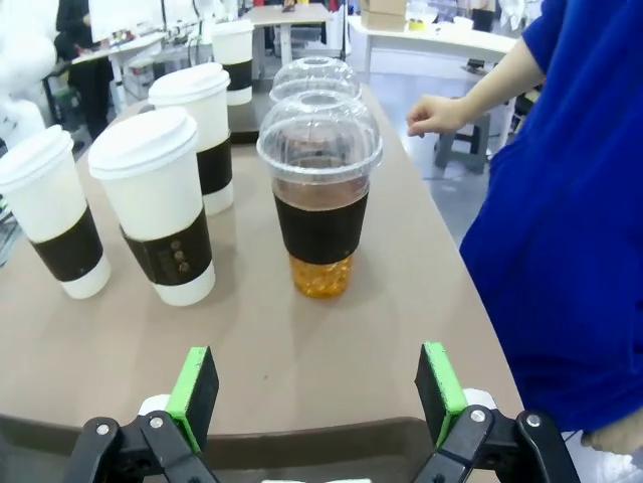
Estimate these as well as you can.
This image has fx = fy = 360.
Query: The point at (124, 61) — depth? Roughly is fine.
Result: Looks like 205 centimetres.
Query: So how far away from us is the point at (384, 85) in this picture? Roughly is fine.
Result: 351 centimetres from the camera.
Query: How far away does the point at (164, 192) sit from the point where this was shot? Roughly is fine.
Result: The depth is 24 centimetres.
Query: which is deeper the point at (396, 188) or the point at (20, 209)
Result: The point at (396, 188), I'd say.
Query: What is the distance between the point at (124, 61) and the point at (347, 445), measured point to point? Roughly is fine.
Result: Around 272 centimetres, point to point.
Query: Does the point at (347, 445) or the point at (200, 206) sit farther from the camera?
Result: The more distant is the point at (200, 206).
